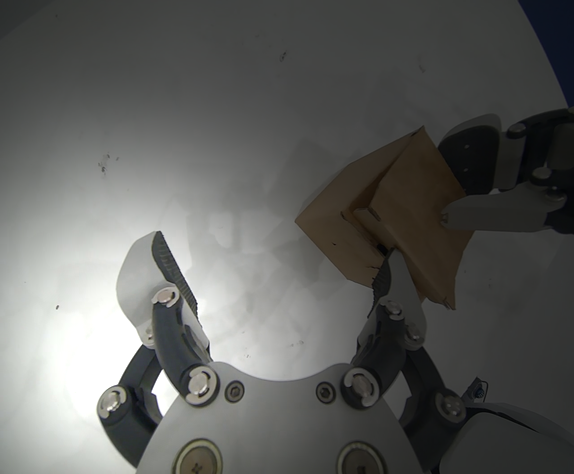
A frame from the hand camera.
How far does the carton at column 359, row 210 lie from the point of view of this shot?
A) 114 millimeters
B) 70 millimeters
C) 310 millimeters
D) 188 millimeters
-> A
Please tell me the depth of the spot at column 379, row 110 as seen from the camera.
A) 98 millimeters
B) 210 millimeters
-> B
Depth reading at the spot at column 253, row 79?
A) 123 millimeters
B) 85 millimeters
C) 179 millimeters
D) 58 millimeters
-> C
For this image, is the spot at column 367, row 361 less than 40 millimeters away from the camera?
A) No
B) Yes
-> A
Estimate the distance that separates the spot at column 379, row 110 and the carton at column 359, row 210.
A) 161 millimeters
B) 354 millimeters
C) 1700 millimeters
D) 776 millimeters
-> A
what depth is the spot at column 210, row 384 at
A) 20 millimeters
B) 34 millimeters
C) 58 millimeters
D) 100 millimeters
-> C
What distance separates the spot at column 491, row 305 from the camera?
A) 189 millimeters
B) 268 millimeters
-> B
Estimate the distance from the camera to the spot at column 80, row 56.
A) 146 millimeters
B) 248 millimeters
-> A
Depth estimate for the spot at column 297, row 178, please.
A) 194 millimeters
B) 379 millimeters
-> A
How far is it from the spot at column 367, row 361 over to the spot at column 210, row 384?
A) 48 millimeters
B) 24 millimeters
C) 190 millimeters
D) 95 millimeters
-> A
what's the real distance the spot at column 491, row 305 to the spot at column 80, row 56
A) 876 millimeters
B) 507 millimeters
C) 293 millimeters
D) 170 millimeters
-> B
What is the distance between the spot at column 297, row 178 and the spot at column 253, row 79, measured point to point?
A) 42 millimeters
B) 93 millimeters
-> B
